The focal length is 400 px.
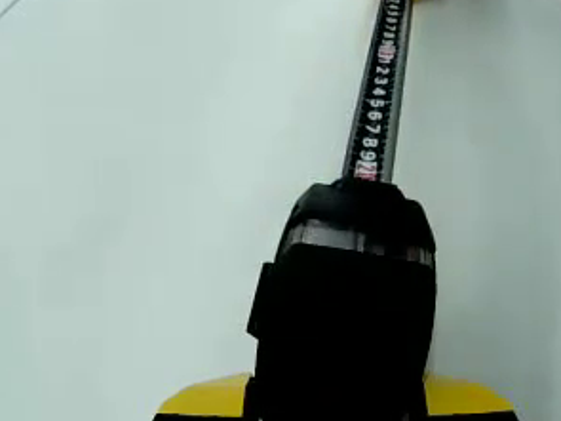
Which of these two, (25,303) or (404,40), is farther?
(404,40)

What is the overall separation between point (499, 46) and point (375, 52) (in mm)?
106

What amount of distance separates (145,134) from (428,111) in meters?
0.174

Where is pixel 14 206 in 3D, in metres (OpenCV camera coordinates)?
(-0.169, 0.001, 0.214)

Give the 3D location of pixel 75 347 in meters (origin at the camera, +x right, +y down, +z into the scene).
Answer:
(-0.104, 0.068, 0.174)

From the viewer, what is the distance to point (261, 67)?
25.3cm

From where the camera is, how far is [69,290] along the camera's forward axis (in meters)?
0.188

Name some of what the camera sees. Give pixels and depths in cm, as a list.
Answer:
- tape measure case (341, 307): 9.5 cm

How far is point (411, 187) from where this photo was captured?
0.205 m

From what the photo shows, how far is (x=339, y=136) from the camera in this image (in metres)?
0.223

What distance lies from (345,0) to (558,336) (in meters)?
0.282

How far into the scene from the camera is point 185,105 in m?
0.241

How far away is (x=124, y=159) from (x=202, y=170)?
0.167 feet

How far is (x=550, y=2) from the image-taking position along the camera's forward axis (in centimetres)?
29.7

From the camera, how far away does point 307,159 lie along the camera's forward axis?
0.712ft

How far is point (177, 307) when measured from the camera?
0.599 feet

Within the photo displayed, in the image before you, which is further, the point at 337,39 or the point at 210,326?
the point at 337,39

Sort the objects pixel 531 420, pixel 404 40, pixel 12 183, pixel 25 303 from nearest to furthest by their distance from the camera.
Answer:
pixel 531 420
pixel 25 303
pixel 12 183
pixel 404 40
